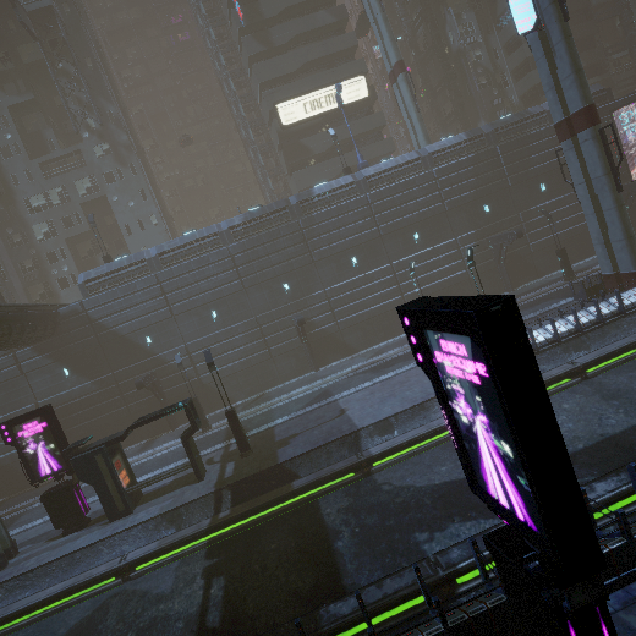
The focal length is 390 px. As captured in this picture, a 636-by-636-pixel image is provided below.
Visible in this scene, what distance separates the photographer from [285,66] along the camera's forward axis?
42.1 meters

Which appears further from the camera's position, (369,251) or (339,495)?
(369,251)

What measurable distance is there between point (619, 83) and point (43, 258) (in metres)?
70.5

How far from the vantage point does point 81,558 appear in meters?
15.9

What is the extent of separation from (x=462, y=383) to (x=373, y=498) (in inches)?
408

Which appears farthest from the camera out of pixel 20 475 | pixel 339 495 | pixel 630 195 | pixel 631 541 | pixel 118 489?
pixel 630 195

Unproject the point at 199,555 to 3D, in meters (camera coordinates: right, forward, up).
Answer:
(-4.46, 14.43, -8.93)

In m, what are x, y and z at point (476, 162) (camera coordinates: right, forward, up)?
(13.19, 33.67, 13.07)

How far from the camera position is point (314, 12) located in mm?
43786

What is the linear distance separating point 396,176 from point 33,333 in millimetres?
29868

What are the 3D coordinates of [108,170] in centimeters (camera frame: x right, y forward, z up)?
(-2325, 4208, 1627)

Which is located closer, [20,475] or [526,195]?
[20,475]

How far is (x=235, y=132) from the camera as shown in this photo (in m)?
66.7

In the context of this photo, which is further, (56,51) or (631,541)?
(56,51)

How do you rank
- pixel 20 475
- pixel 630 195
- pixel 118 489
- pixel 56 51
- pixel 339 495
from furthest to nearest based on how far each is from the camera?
1. pixel 56 51
2. pixel 630 195
3. pixel 20 475
4. pixel 118 489
5. pixel 339 495

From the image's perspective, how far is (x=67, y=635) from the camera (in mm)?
12619

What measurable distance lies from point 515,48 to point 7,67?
55.9 meters

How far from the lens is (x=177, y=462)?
22149mm

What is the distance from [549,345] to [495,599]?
49.4 ft

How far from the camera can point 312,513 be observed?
14609mm

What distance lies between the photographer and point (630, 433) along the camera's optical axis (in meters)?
12.8

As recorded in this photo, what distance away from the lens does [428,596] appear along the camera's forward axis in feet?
24.6

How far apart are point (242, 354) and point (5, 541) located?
17819 millimetres
